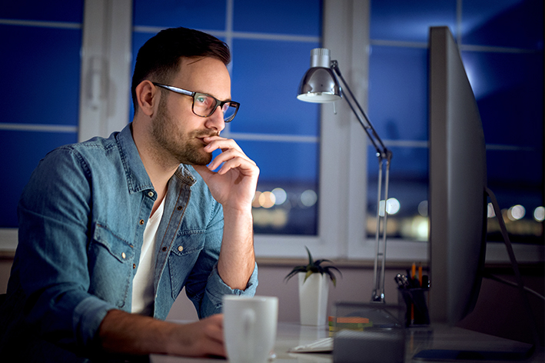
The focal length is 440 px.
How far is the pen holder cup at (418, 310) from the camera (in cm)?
135.4
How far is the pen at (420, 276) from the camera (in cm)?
147.2
